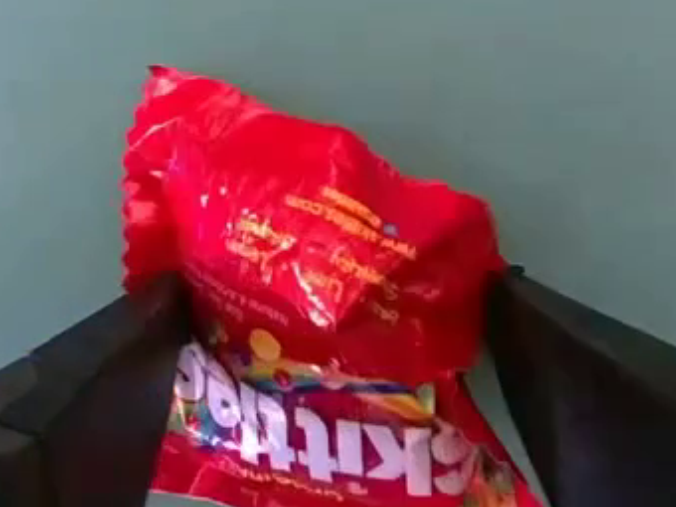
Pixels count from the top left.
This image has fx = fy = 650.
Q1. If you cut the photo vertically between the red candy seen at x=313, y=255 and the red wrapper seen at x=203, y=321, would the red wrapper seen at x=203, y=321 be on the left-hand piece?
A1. Yes.

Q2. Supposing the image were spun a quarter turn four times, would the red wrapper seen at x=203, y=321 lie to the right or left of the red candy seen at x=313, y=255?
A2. Left.

